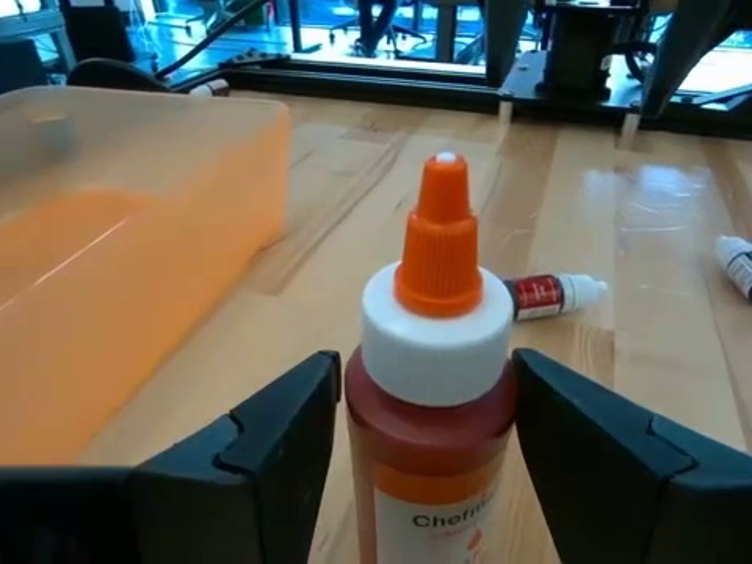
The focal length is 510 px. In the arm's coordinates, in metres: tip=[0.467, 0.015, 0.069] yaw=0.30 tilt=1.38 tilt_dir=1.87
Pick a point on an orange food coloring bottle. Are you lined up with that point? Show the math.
Orange food coloring bottle: pixel (428, 314)
Going straight down, the gripper lands at: (412, 559)
Offset right in the picture: about -0.003 m
Offset up in the picture: about -0.015 m (measured in the arm's xy plane; from this camera angle, the point appears above the landing spot)
Picture right, in the arm's axes = (cos(yaw), sin(yaw)) = (cos(0.30), sin(0.30)) = (0.955, 0.296)
Picture up, in the arm's axes = (-sin(yaw), cos(yaw)) = (-0.296, 0.955)
Move = offset right * picture right + offset up * picture up = -0.003 * (0.955, 0.296) + (-0.015) * (-0.296, 0.955) = (0.002, -0.015) m
New position = tip + move = (0.467, 0.015) + (0.002, -0.015) = (0.469, 0.000) m
Distance to move = sqrt(0.002^2 + (-0.015)^2) = 0.015 m
Lined up (within 0.02 m)? 0.015 < 0.02, so yes
